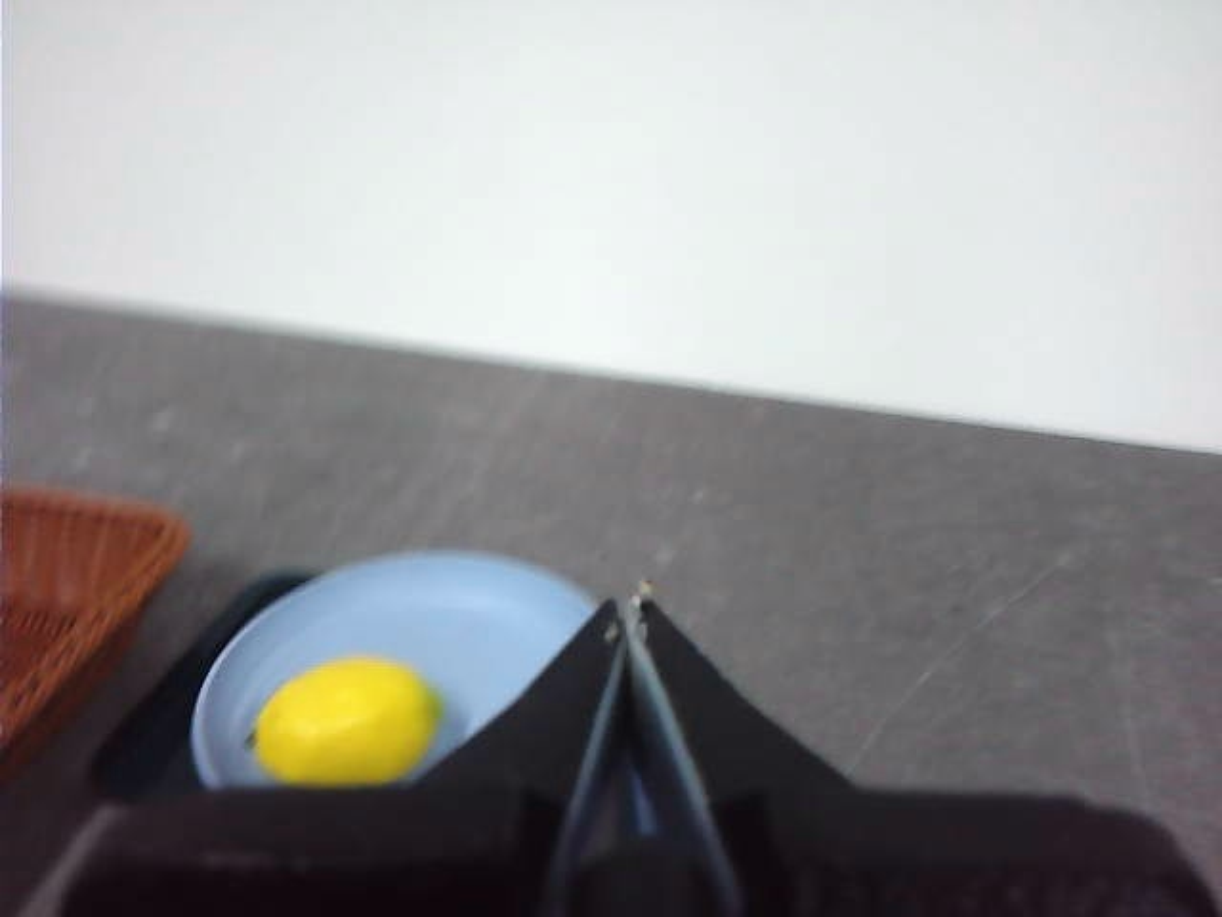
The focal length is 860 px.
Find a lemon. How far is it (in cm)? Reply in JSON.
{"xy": [346, 719], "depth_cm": 36.0}
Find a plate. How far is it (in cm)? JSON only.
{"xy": [461, 619], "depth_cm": 48.2}
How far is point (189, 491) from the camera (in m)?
0.597
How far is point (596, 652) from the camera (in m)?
0.108
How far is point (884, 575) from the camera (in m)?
0.572
